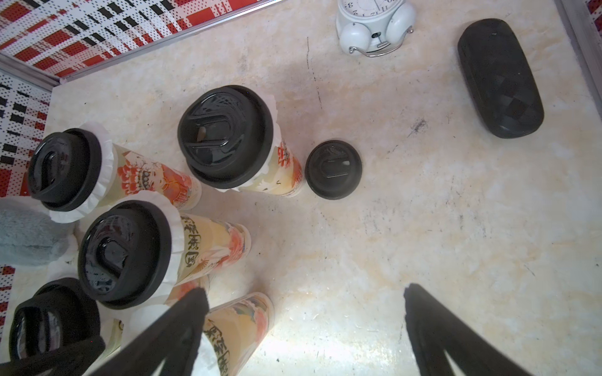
Operator: How much distance lies between point <92, 94> and point <360, 241>, point to point? Use millimeters. Tell me briefly.
Robot: The distance is about 739 mm.
Operator: Determine whether the tabletop near <423, 211> is positioned farther from the camera than point <189, 300>. Return a boolean.
Robot: true
Operator: The white alarm clock near <375, 23> is how far from the camera? Use millimeters. Tell me briefly.
Robot: Close to 318 mm.
Operator: Find the distance between the spare lid near <332, 169> and the camera. Use millimeters. Tell me briefly.
Robot: Estimated at 325 mm.
Operator: what is distance between point <438, 35> and the spare lid near <332, 169>
Use millimeters. Tell me briefly.
Robot: It's about 266 mm.
